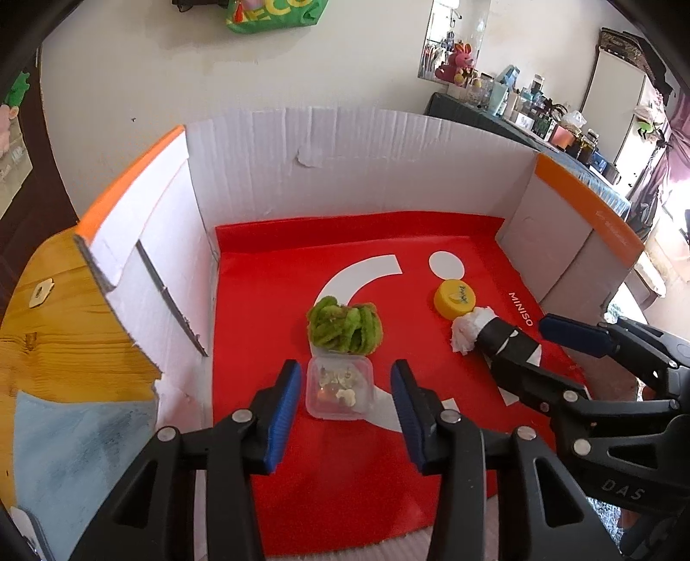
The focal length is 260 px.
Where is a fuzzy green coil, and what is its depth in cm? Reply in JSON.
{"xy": [353, 330], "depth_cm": 13.0}
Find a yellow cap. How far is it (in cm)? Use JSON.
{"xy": [453, 298], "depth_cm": 17.0}
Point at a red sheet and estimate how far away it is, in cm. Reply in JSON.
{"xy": [346, 486], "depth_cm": 10.4}
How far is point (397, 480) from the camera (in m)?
0.106
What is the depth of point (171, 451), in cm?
5.5
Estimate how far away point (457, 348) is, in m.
0.157
